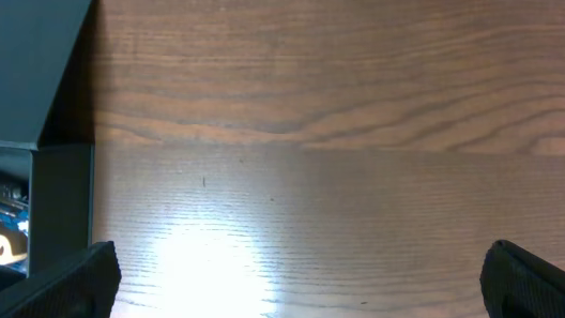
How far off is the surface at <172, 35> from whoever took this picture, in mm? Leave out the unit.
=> 343
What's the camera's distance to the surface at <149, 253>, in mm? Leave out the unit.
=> 369
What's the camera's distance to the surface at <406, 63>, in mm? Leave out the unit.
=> 335
